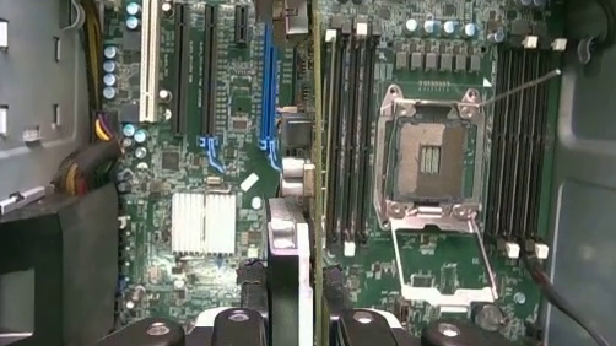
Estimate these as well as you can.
Q: Camera-to-empty CPU socket at pixel 430,160 range, in m? Round it.
A: The empty CPU socket at pixel 430,160 sits about 0.34 metres away.
Q: What gripper opening do I need for the silver heatsink at pixel 204,222, in m? Round it.
A: 0.05 metres, roughly.
Q: Which is closer to where the photo was taken from, the gpu at pixel 288,265 or the green motherboard at pixel 436,44?
A: The closer one is the gpu.
